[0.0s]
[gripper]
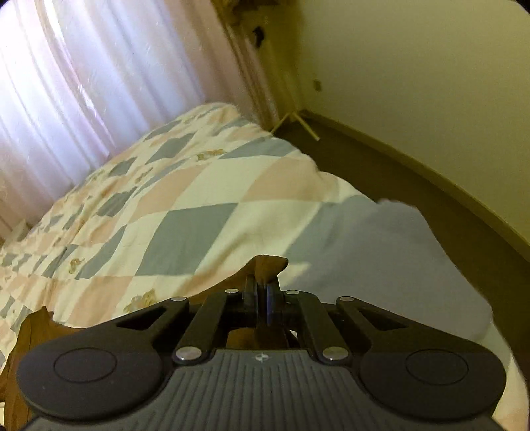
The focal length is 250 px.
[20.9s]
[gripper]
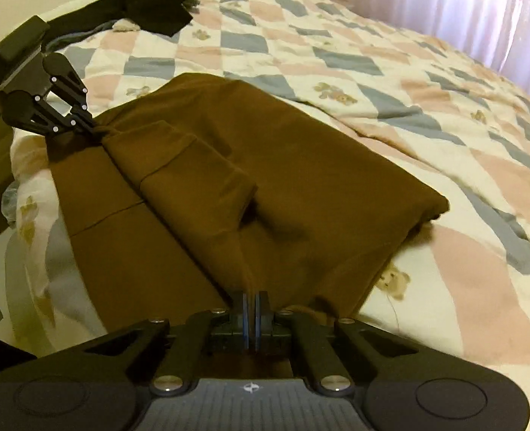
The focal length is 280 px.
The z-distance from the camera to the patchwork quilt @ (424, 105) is 45.5 centimetres.
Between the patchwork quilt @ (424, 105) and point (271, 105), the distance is 35.6 centimetres.
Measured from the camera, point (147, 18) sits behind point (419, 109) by 16.3 centimetres.
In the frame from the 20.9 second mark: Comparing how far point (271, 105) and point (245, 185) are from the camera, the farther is point (271, 105).
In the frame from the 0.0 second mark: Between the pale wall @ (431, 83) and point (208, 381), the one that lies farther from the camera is the pale wall @ (431, 83).
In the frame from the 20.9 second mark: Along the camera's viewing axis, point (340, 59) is 57.9 centimetres out.
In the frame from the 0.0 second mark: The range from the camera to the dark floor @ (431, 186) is 110.6 centimetres.
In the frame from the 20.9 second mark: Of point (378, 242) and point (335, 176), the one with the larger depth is point (335, 176).
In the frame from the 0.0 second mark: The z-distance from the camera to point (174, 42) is 114.4 centimetres.
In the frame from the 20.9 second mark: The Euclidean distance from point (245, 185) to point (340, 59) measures 54.1 centimetres.
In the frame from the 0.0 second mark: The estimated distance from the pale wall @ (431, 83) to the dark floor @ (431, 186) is 56.5 centimetres.
